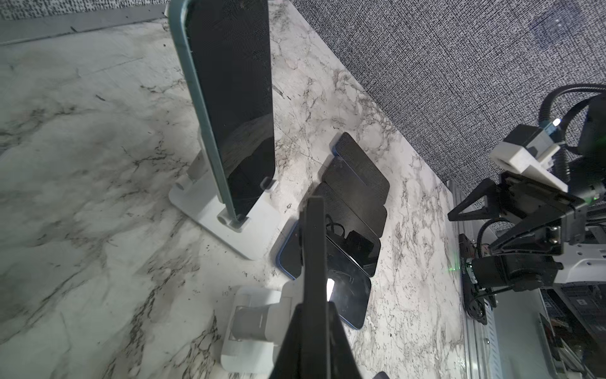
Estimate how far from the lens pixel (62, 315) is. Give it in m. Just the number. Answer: 0.146
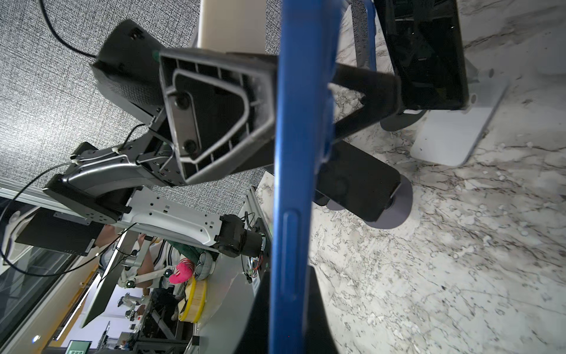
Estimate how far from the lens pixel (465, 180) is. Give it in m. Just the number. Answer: 0.223
